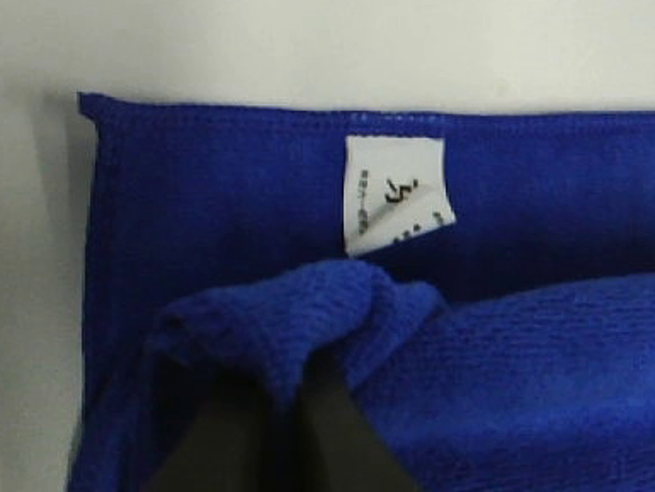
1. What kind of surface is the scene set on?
A plain whitish surface
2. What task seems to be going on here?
Folding or handling a cloth
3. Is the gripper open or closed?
The gripper looks closed, with its dark fingers close together on the fabric.
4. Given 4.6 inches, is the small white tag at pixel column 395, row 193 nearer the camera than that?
no
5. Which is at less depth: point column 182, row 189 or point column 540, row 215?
point column 182, row 189
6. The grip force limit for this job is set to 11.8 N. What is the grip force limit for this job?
11.8 N
